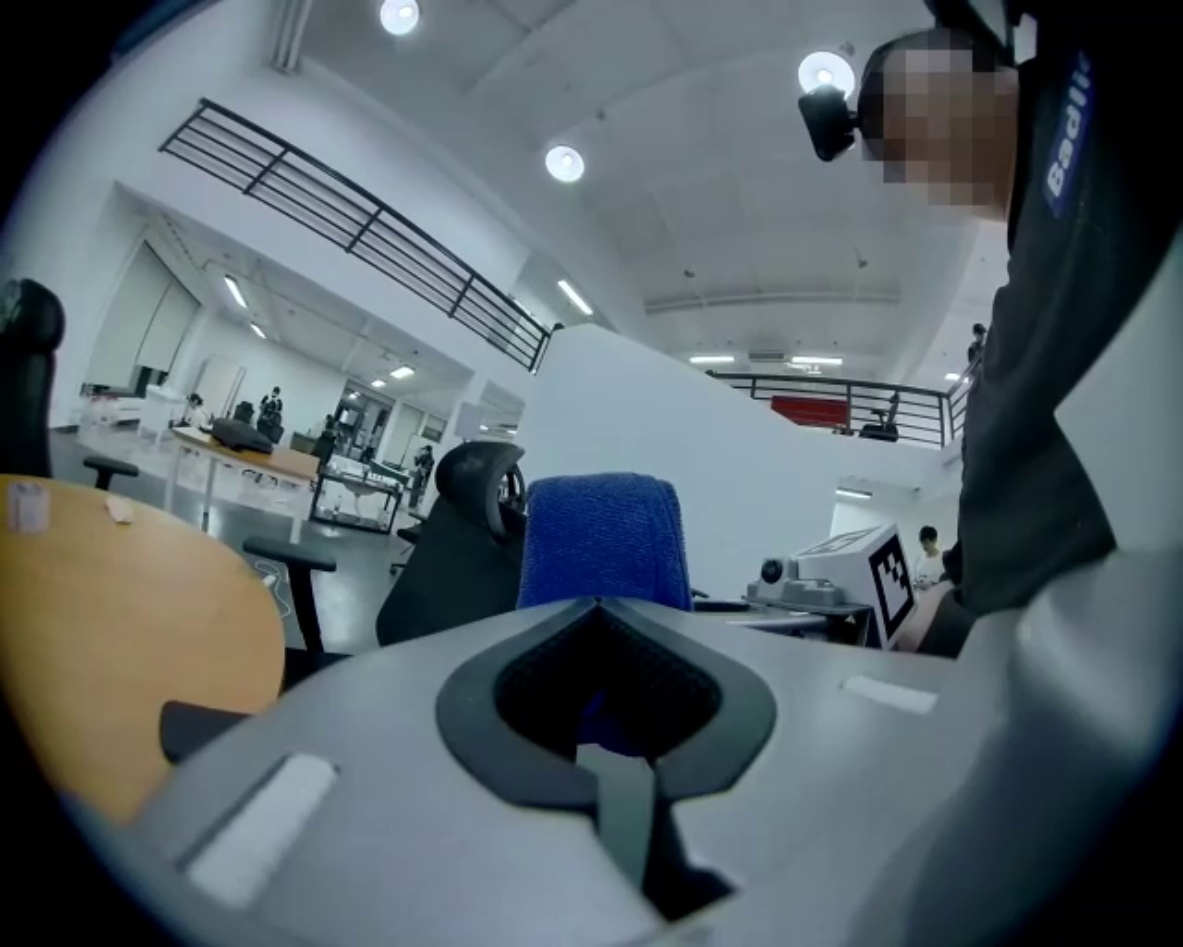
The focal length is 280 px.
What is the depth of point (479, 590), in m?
0.447
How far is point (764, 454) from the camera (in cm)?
218.2
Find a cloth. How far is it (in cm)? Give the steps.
Location: (605, 541)
Edges: (525, 538), (684, 541)
Size in the image = √((684 - 525)² + (541 - 538)²) = 159 px
Actual size ≈ 8.2 cm
Distance from the camera = focal length × actual size / size in the image = 280 × 8.2 / 159 = 14.4 cm
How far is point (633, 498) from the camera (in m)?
0.141
